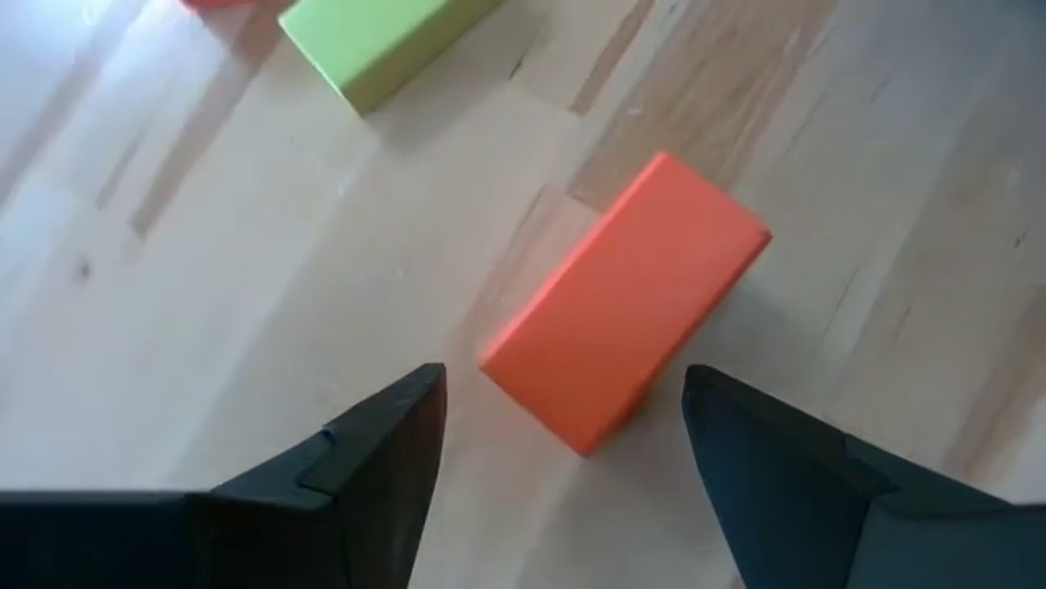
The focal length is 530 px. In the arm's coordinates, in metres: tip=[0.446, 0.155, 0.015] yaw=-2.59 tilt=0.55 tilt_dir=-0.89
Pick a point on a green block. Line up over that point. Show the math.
Green block: at (386, 40)
Spot straight below the gripper: (575, 391)
Offset right in the image ≈ -0.047 m
Offset up in the image ≈ 0.089 m
Image right, in the arm's axes = (cos(yaw), sin(yaw)) = (cos(-2.59), sin(-2.59)) = (-0.852, -0.524)
Image up, in the arm's axes = (-sin(yaw), cos(yaw)) = (0.524, -0.852)
Move = offset right * image right + offset up * image up = -0.047 * (-0.852, -0.524) + 0.089 * (0.524, -0.852) = (0.087, -0.051) m
New position = tip + move = (0.446, 0.155) + (0.087, -0.051) = (0.533, 0.104) m
Length of the move = sqrt(0.087^2 + (-0.051)^2) = 0.101 m
Lined up already (within 0.02 m)? 0.101 >= 0.02, so no
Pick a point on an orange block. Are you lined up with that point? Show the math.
Orange block: at (626, 301)
Spot straight below the gripper: (575, 391)
Offset right in the image ≈ 0.010 m
Offset up in the image ≈ 0.016 m
Image right, in the arm's axes = (cos(yaw), sin(yaw)) = (cos(-2.59), sin(-2.59)) = (-0.852, -0.524)
Image up, in the arm's axes = (-sin(yaw), cos(yaw)) = (0.524, -0.852)
Move = offset right * image right + offset up * image up = 0.010 * (-0.852, -0.524) + 0.016 * (0.524, -0.852) = (0.000, -0.019) m
New position = tip + move = (0.446, 0.155) + (0.000, -0.019) = (0.446, 0.136) m
Length of the move = sqrt(0.000^2 + (-0.019)^2) = 0.019 m
Lined up (within 0.02 m)? 0.019 < 0.02, so yes
